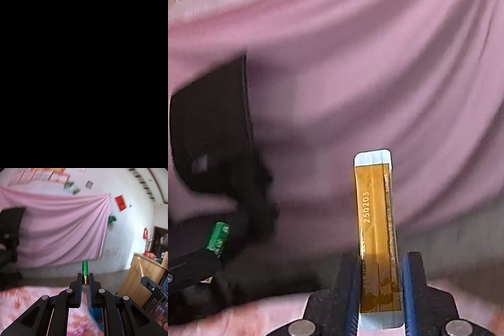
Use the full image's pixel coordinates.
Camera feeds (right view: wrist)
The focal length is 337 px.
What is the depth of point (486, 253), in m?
1.206
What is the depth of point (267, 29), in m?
0.994
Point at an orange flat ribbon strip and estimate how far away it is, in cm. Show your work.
Position in the image: (375, 227)
Edges: (358, 240), (395, 238)
Size in pixels = √((395 − 358)² + (240 − 238)²) = 37 px
Actual size ≈ 1.4 cm
Distance = focal length × actual size ÷ size in pixels = 337 × 1.4 ÷ 37 = 12.8 cm
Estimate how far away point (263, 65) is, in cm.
104.1
